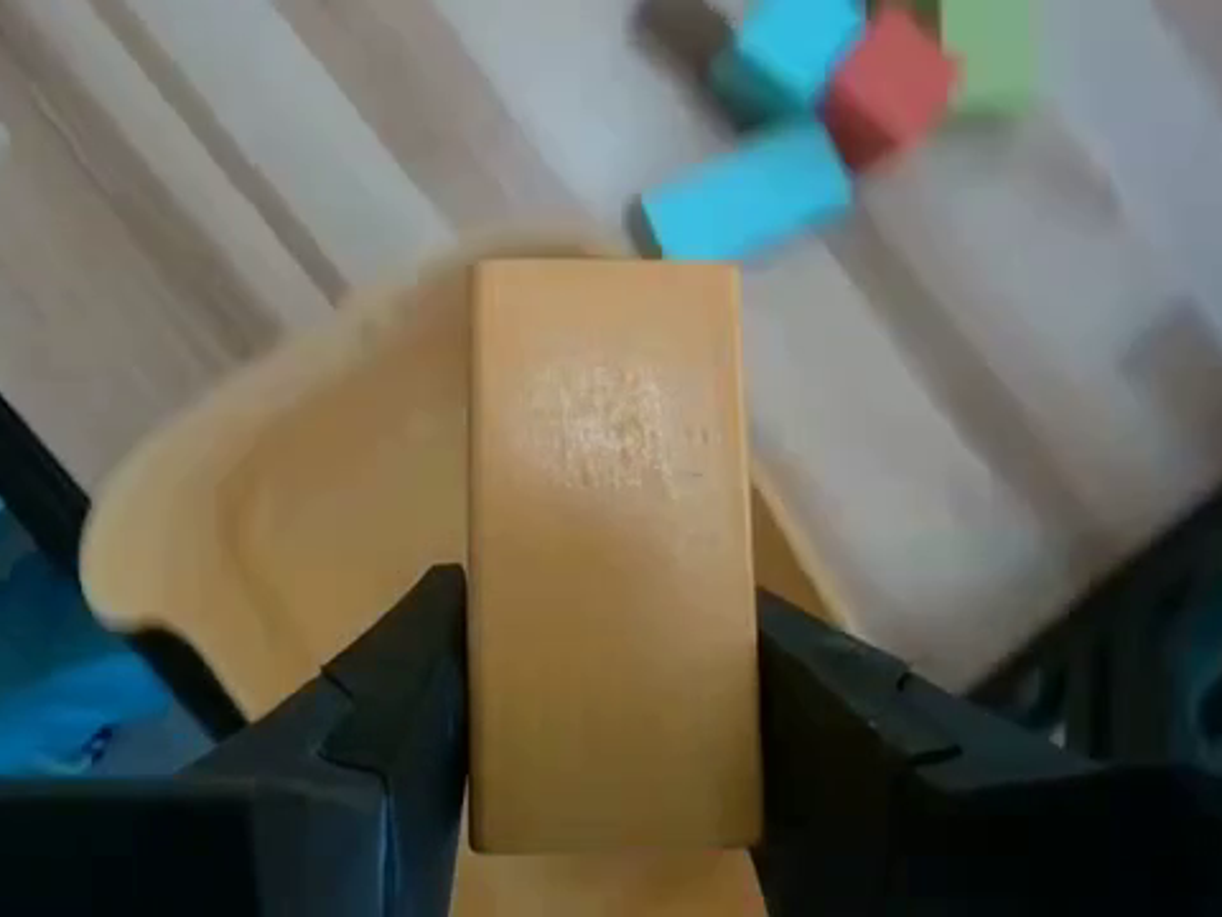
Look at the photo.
> If the yellow tray at [281, 510] gets towed away from the middle of the image, which side goes last, left or right?
right
> Dragging a cursor across the photo from the right edge to the left edge, which would it pass first, the pale orange block at [614, 658] or the red block at [887, 103]?
the red block
> To slide the red block at [887, 103] horizontally in the image until it touches the pale orange block at [614, 658], which way does the red block at [887, 103] move, right or left?
left
